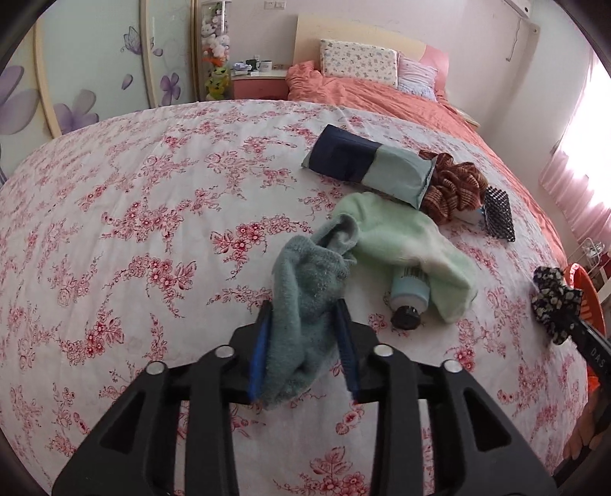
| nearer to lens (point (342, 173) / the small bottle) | the small bottle |
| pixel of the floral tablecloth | (153, 213) |
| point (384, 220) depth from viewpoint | 16 centimetres |
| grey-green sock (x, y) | (309, 274) |
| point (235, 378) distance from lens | 7 centimetres |
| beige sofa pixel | not in view |
